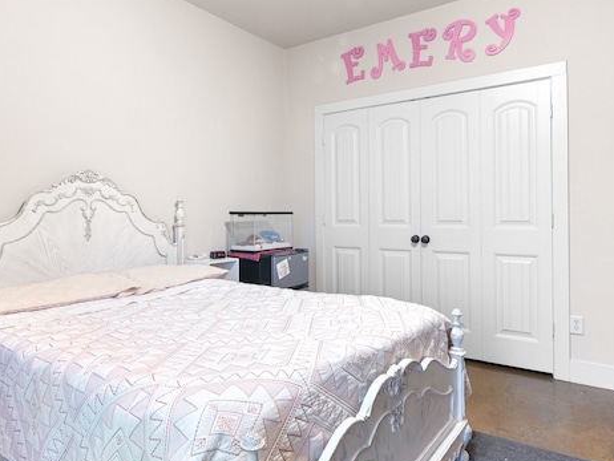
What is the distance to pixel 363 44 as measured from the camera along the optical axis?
3.69 m

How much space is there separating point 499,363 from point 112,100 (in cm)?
315

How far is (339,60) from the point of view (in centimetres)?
383

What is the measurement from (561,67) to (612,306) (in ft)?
5.07

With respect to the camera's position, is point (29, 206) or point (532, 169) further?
point (532, 169)

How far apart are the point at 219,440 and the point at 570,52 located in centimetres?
313

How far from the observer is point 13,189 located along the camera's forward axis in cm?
227

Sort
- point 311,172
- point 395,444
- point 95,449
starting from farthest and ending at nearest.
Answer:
point 311,172 → point 395,444 → point 95,449

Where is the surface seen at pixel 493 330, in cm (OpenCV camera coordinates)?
(132, 70, 327)

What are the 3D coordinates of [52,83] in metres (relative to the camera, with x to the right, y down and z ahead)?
(-1.42, -0.82, 2.41)

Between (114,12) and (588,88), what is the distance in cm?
303

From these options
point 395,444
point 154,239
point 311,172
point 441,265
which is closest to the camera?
point 395,444

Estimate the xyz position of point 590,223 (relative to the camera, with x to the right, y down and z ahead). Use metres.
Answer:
(1.79, -0.05, 2.89)

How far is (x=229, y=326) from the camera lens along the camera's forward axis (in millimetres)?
1724

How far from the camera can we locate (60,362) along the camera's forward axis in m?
1.35

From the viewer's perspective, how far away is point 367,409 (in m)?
1.28

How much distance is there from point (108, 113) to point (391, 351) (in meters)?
2.21

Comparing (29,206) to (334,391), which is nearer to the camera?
(334,391)

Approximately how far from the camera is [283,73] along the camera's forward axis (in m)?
4.18

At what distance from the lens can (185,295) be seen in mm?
2357

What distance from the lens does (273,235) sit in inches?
143

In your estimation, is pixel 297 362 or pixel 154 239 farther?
pixel 154 239

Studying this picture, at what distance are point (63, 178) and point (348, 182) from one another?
7.26 ft
